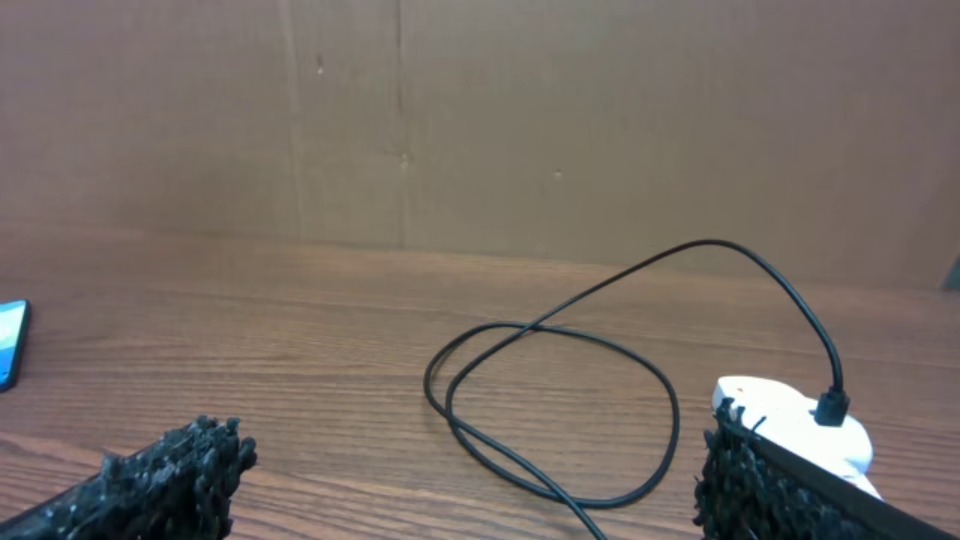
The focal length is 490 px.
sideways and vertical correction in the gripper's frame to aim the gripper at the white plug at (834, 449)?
20.2 cm right / 13.5 cm down
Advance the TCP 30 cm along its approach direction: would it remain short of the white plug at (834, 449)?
Nope
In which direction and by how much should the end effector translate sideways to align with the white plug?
20.2 cm right
